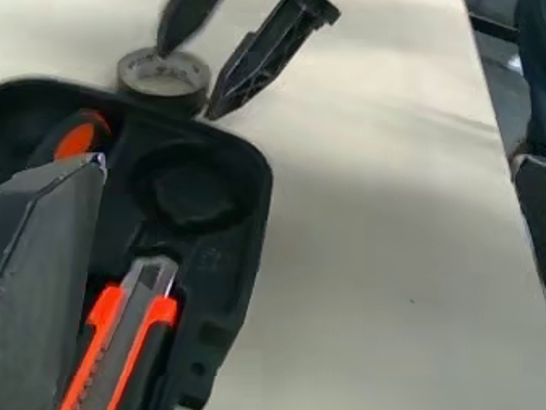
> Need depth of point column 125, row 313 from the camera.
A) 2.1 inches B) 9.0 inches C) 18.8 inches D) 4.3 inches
B
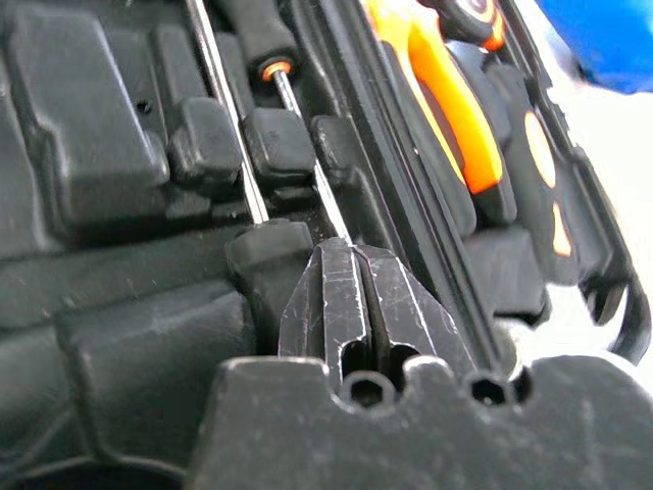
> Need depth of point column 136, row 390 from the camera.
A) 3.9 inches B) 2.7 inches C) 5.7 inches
B
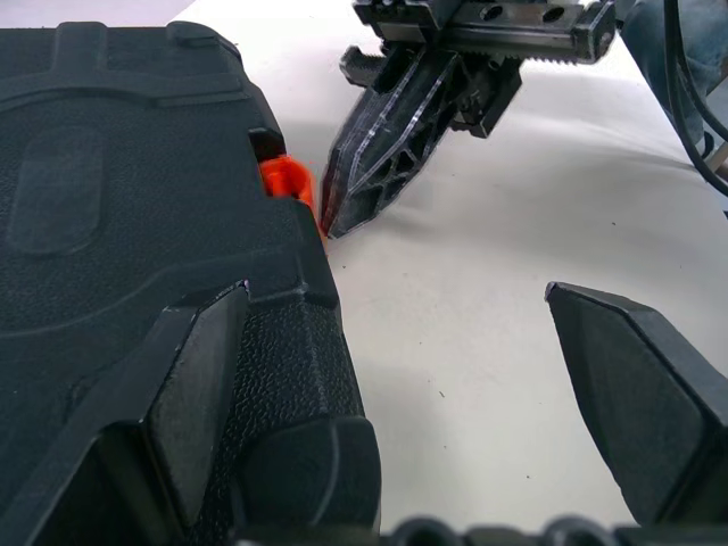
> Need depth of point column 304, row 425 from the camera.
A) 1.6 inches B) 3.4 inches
B
